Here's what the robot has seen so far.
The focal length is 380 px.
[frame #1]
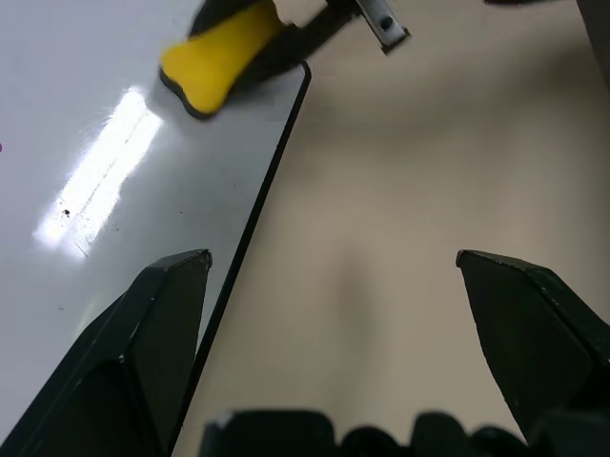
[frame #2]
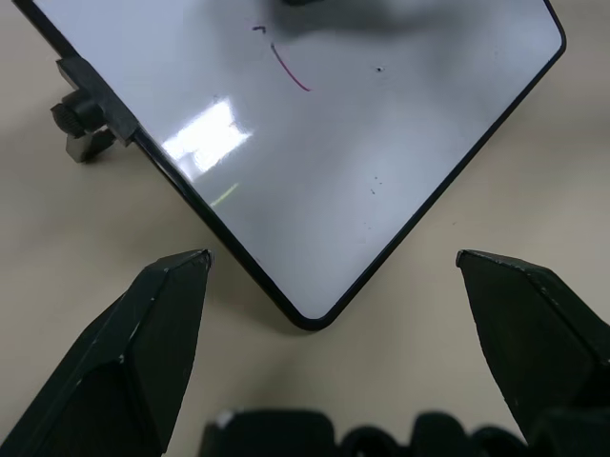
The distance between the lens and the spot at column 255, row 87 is 0.15 metres.
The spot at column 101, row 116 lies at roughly 0.12 metres from the camera.
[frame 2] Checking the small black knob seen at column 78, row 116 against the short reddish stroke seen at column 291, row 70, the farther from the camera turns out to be the short reddish stroke.
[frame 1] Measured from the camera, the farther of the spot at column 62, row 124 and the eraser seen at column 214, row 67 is the eraser seen at column 214, row 67.
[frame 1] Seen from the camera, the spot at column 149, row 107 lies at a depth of 0.17 metres.
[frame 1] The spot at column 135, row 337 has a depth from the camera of 0.06 metres.
